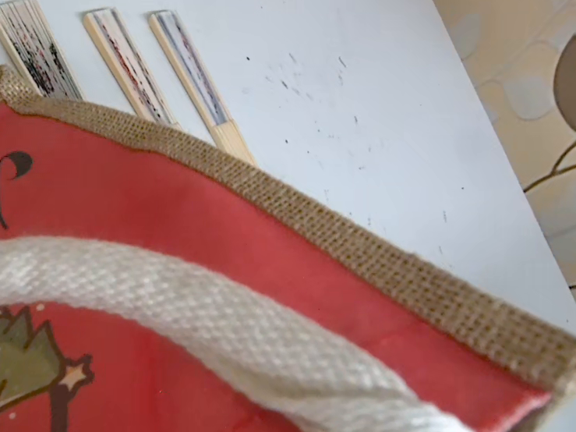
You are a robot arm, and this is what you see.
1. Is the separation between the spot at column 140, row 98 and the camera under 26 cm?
No
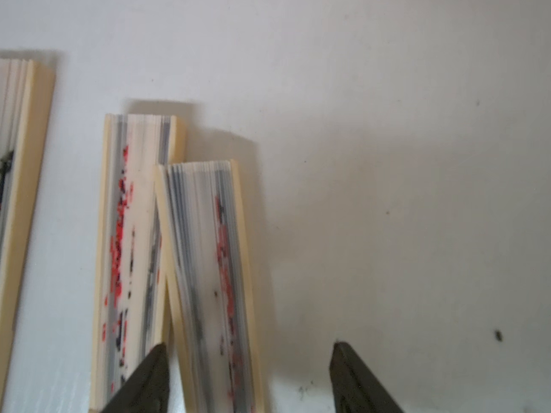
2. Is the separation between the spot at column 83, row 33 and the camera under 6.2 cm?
No
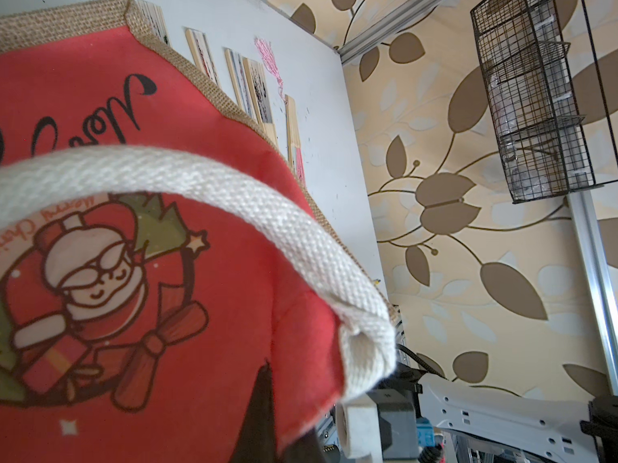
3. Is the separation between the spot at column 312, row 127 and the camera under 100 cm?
Yes
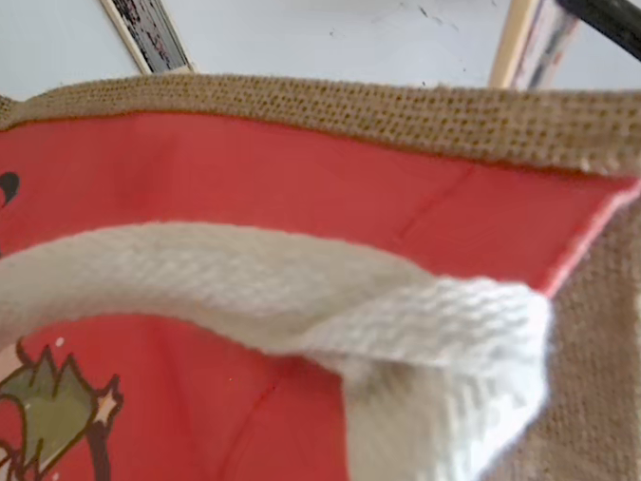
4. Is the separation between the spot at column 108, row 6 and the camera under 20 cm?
No
